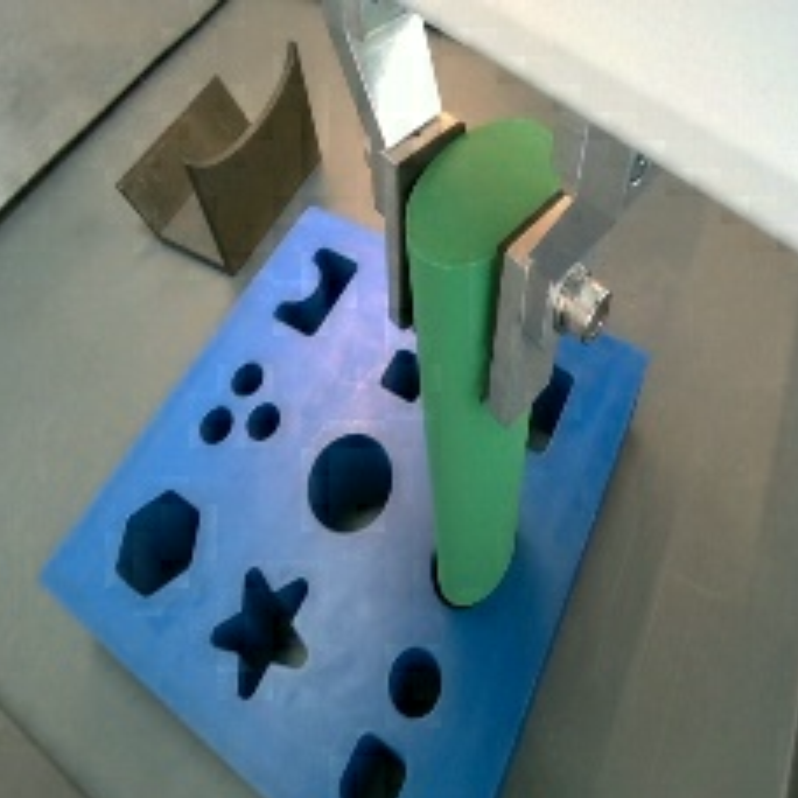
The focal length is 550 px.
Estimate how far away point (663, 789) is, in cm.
25.0
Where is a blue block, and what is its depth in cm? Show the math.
Location: (271, 582)
Edges: (128, 455), (550, 642)
Size in the image = sqrt((550 - 128)^2 + (642 - 455)^2) = 462 px
Physical size ≈ 23.1 cm
Depth = focal length * physical size / size in the image = 550 * 23.1 / 462 = 27.5 cm
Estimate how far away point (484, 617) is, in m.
0.240
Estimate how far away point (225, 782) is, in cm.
26.9
